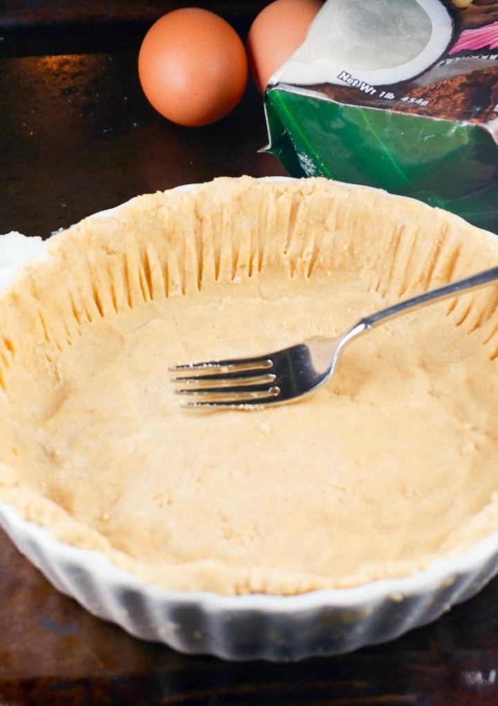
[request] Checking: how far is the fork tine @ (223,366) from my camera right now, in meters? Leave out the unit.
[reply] 0.395
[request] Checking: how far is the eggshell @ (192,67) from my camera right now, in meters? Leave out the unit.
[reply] 0.517
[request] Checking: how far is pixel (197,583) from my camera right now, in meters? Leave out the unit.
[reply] 0.322
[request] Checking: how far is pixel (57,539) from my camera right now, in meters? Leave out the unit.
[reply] 0.331
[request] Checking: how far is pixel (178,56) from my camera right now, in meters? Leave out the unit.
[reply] 0.517
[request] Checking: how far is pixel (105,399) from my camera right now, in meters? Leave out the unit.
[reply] 0.396
